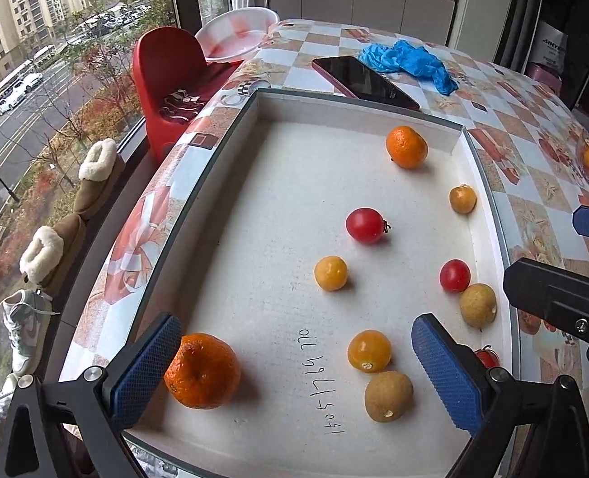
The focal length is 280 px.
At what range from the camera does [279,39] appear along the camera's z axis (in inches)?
16.18

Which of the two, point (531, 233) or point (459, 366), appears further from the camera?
point (531, 233)

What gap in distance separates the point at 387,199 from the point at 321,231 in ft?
0.203

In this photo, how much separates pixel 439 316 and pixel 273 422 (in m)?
0.119

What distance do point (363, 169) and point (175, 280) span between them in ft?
0.556

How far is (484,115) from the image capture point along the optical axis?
30.2cm

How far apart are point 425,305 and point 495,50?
1.732 m

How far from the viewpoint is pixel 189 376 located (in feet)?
0.357

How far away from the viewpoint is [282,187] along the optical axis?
213mm

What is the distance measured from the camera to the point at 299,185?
214mm

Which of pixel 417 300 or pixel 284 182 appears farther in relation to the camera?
pixel 284 182

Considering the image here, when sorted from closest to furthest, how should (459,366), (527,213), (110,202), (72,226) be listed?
1. (459,366)
2. (527,213)
3. (72,226)
4. (110,202)

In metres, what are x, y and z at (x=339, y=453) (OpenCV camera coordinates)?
(0.024, 0.114, 0.115)

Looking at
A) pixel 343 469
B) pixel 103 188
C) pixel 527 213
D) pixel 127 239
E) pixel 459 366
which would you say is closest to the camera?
pixel 459 366

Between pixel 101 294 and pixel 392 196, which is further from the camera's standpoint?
pixel 392 196

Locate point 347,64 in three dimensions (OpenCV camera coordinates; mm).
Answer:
(77, -252, 340)

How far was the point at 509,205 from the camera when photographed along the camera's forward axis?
212mm

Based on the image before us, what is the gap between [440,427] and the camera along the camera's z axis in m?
0.118

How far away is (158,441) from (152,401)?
2.7cm

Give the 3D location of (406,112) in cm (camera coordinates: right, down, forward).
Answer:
(10.5, -12.0, 22.9)

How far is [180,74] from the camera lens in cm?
75.7

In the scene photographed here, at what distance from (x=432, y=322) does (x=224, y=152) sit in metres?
0.183

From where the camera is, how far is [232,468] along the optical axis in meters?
0.104
